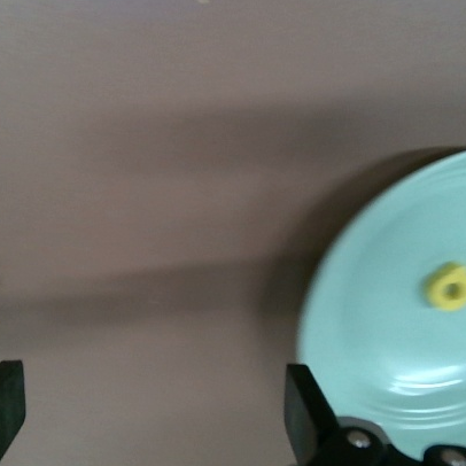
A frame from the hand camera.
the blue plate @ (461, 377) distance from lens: 27.2 centimeters
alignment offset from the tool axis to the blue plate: 18.1 centimeters right and 5.5 centimeters down
